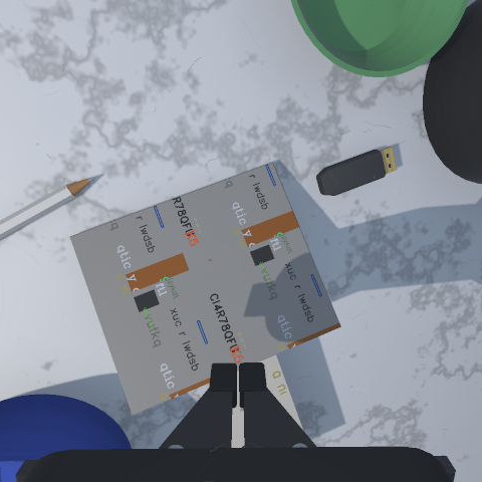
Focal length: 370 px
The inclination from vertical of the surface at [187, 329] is 67 degrees.
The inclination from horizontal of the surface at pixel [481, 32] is 90 degrees.
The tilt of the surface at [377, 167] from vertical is 90 degrees.
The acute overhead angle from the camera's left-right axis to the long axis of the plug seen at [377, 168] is 19 degrees.
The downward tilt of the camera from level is 72 degrees.
